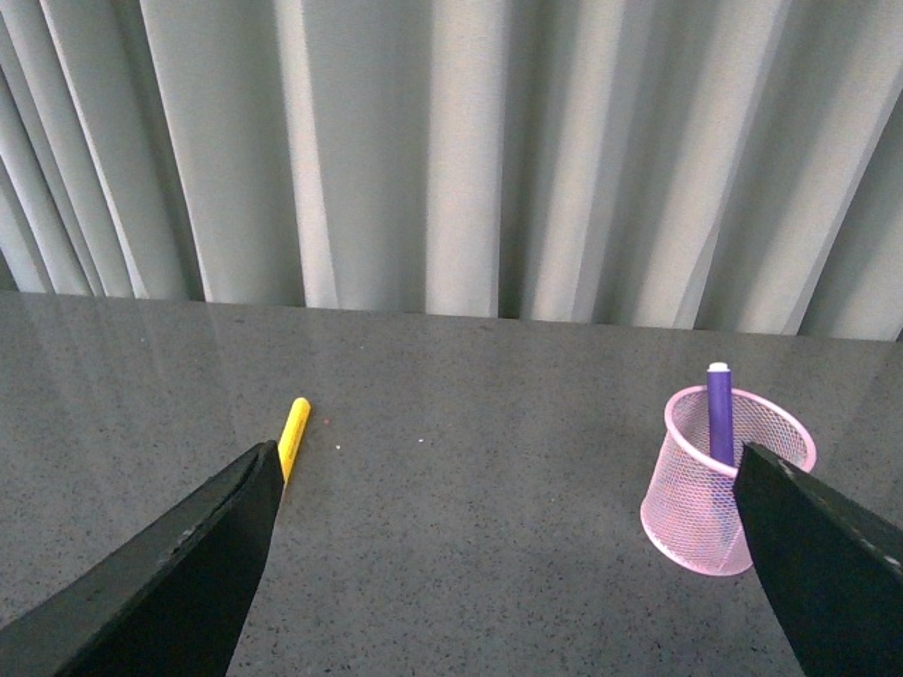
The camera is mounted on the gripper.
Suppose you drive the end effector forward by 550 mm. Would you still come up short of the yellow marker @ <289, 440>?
no
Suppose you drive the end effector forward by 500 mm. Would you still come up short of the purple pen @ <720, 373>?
no
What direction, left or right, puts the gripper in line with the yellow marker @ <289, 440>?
That's left.
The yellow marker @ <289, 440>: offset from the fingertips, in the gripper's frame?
Move the gripper 138 mm left, 221 mm down and 276 mm forward.
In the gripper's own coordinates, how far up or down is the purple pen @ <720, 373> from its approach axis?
The up/down move of the end effector in its own frame that lines it up with the purple pen @ <720, 373> is 130 mm down.
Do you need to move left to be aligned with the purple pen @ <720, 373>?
no
